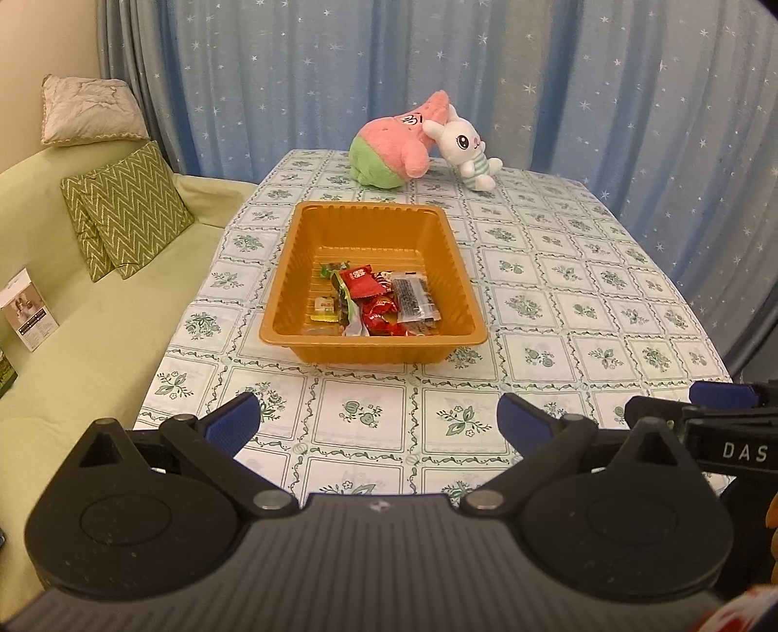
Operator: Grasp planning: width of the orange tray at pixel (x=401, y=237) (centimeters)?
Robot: approx. 21.2 centimeters
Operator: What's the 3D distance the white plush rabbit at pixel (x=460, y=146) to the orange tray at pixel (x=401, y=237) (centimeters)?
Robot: approx. 26.9 centimeters
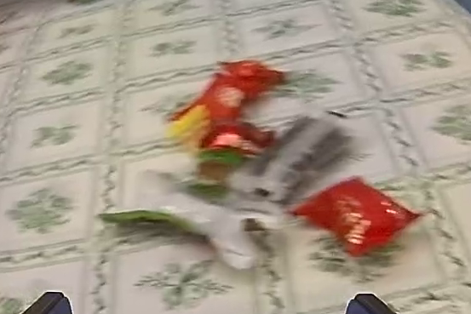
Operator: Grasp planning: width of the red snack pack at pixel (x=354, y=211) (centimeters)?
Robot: approx. 3.4 centimeters
